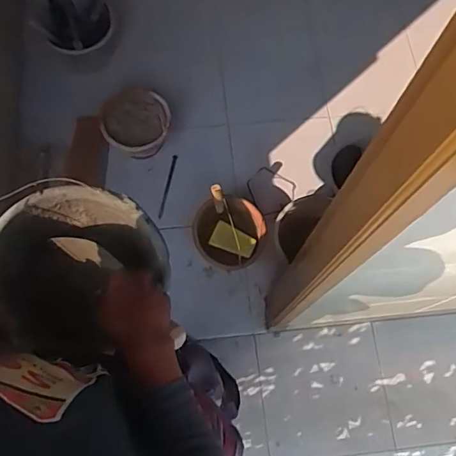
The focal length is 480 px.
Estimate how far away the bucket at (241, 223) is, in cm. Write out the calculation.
Opposite edges: (229, 194), (229, 270)
True size ≈ 25.2 cm
Size in the image = 270 − 194 = 76 px
Distance = focal length × true size / size in the image = 480 × 25.2 / 76 = 159.2 cm
